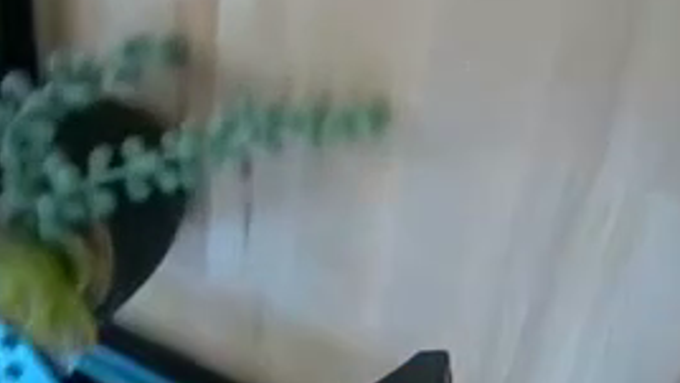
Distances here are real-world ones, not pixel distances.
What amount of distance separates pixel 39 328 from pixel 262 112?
0.123m

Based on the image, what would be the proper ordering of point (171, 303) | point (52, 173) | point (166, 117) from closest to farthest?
point (52, 173) < point (166, 117) < point (171, 303)

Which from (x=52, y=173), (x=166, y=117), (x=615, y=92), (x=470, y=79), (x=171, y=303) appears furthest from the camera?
(x=171, y=303)

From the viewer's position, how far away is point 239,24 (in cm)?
34.0

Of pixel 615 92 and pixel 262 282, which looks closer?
pixel 615 92

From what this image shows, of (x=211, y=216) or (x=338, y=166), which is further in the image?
(x=211, y=216)

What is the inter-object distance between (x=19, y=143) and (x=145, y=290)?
12.7 cm

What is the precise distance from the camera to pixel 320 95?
12.99 inches

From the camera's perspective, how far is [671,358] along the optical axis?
0.281 metres

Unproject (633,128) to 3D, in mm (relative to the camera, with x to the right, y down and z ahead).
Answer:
(96, -22, 261)

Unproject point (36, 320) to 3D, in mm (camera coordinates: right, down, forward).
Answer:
(-115, 52, 352)

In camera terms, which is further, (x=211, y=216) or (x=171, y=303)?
(x=171, y=303)

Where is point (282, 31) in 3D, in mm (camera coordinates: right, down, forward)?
(-19, -60, 329)

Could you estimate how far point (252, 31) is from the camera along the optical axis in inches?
13.30

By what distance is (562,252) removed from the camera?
0.957 ft

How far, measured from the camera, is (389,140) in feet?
1.048

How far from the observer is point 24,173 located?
32.3 cm

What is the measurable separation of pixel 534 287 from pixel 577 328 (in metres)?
0.023

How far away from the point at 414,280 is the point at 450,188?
0.151ft

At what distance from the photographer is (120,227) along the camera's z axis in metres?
0.339

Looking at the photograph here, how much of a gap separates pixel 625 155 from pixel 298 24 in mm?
133

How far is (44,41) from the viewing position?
40.4cm

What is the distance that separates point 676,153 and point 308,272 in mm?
171
